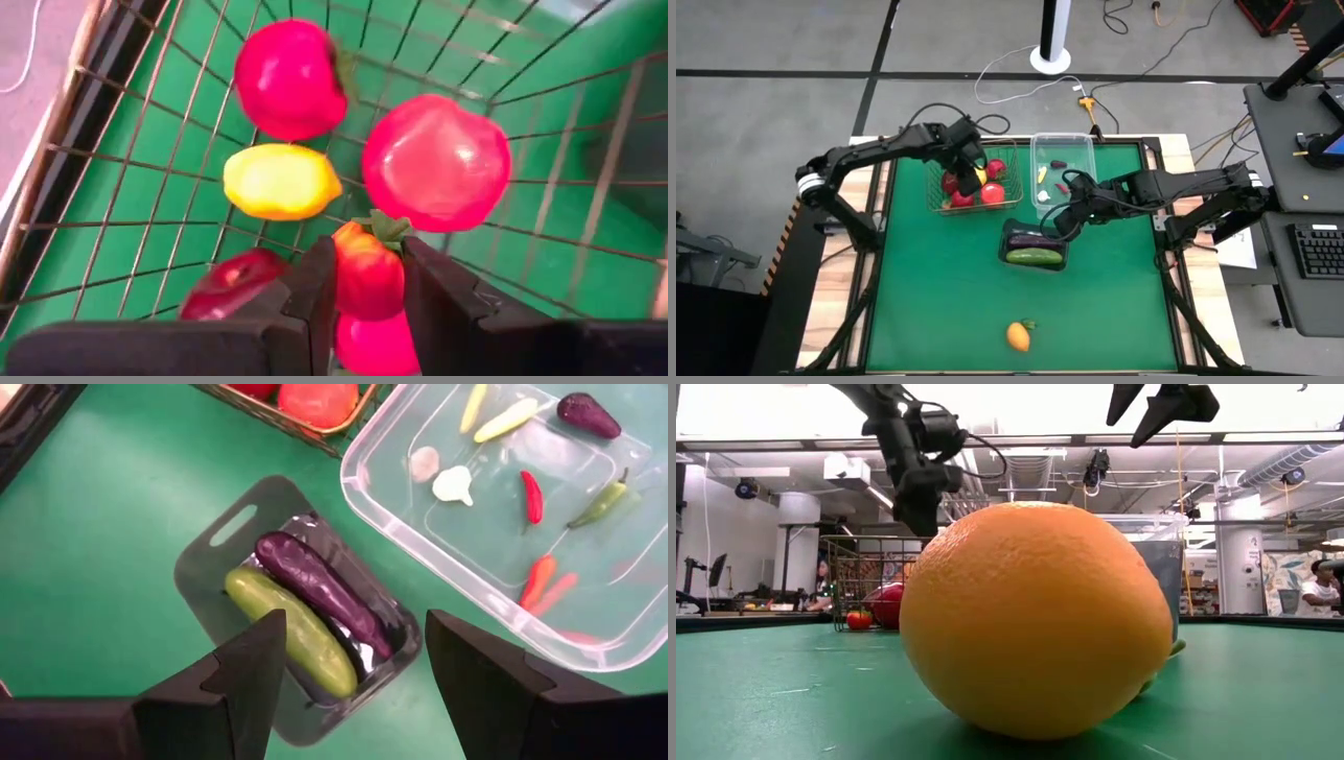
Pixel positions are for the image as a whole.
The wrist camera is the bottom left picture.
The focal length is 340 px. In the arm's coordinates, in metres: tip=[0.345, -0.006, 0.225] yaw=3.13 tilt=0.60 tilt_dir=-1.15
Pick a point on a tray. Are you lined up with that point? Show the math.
Tray: pixel (204, 563)
Going straight down, the gripper lands at: (410, 633)
Gap right in the picture ≈ -0.187 m
Gap up in the picture ≈ 0.064 m
Picture right, in the arm's axes = (cos(yaw), sin(yaw)) = (cos(3.13), sin(3.13)) = (-1.000, 0.012)
Picture up, in the arm's axes = (-sin(yaw), cos(yaw)) = (-0.012, -1.000)
Move = gap right · picture right + gap up · picture up = -0.187 · (-1.000, 0.012) + 0.064 · (-0.012, -1.000) = (0.186, -0.066) m
New position = tip + move = (0.345, -0.006) + (0.186, -0.066) = (0.531, -0.072) m
Length of the move = √(0.186² + (-0.066)²) = 0.197 m
Lined up (within 0.02 m)? 0.197 ≥ 0.02, so no
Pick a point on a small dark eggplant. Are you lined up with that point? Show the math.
Small dark eggplant: pixel (588, 415)
Going straight down, the gripper lands at: (410, 633)
Gap right in the picture ≈ 0.163 m
Gap up in the picture ≈ 0.192 m
Picture right, in the arm's axes = (cos(yaw), sin(yaw)) = (cos(3.13), sin(3.13)) = (-1.000, 0.012)
Picture up, in the arm's axes = (-sin(yaw), cos(yaw)) = (-0.012, -1.000)
Move = gap right · picture right + gap up · picture up = 0.163 · (-1.000, 0.012) + 0.192 · (-0.012, -1.000) = (-0.165, -0.190) m
New position = tip + move = (0.345, -0.006) + (-0.165, -0.190) = (0.180, -0.196) m
Length of the move = √((-0.165)² + (-0.190)²) = 0.252 m
Lined up (within 0.02 m)? 0.252 ≥ 0.02, so no
